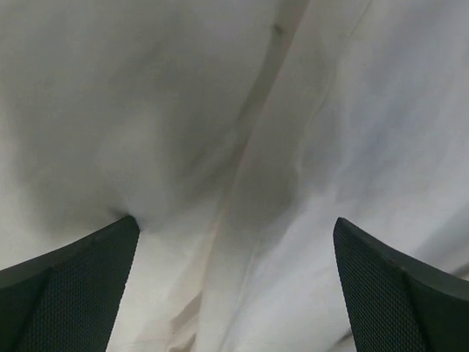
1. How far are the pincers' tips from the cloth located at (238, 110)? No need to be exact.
about 5 cm
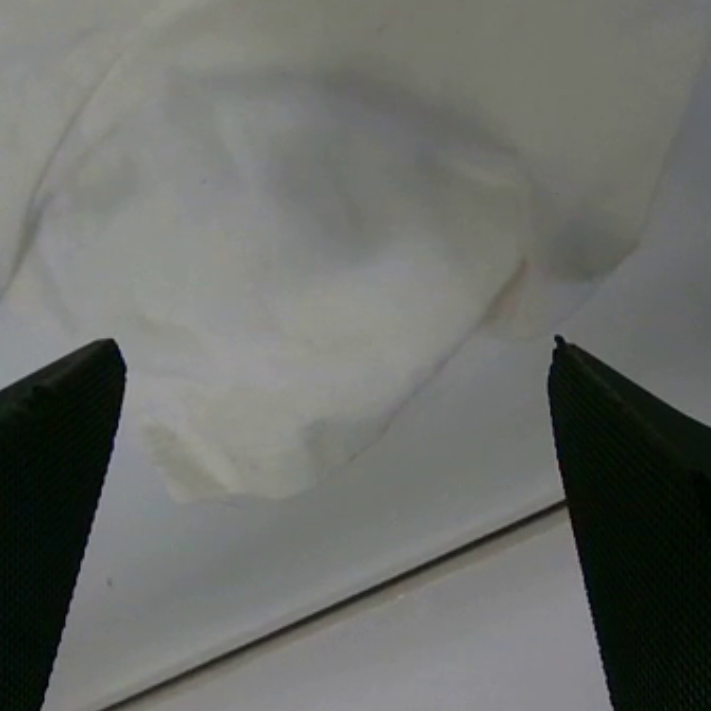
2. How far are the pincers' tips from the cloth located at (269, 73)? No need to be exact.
about 8 cm
